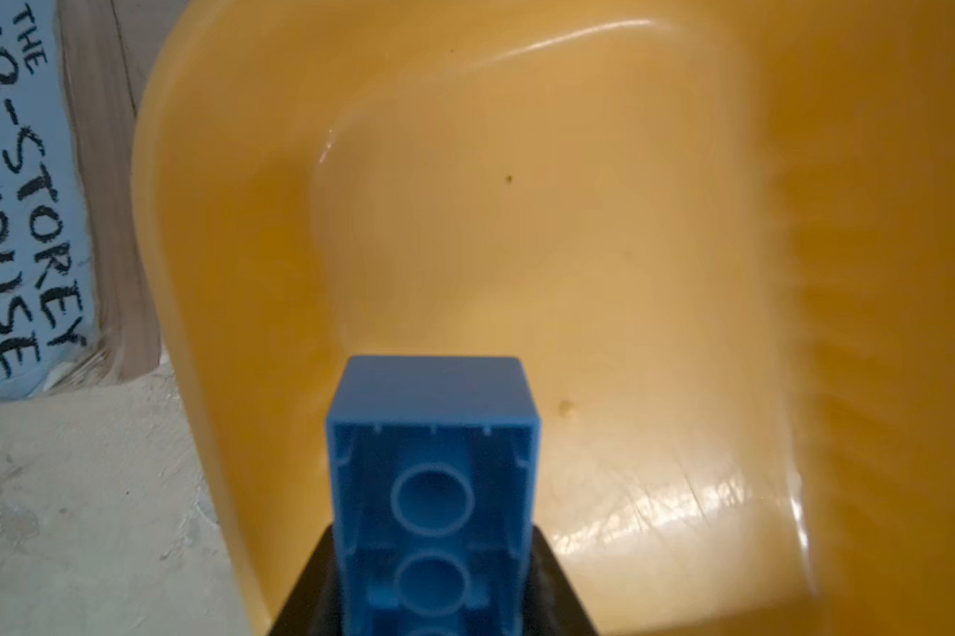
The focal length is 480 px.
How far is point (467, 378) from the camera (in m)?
0.079
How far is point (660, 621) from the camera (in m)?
0.160
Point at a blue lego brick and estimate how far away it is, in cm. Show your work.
Position in the image: (435, 424)
Edge pixels: (334, 539), (530, 539)
Span in pixels = 530 − 334 = 196 px
True span ≈ 3.0 cm
Depth = focal length × true span ÷ span in pixels = 480 × 3.0 ÷ 196 = 7.3 cm
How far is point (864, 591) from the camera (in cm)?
13.6
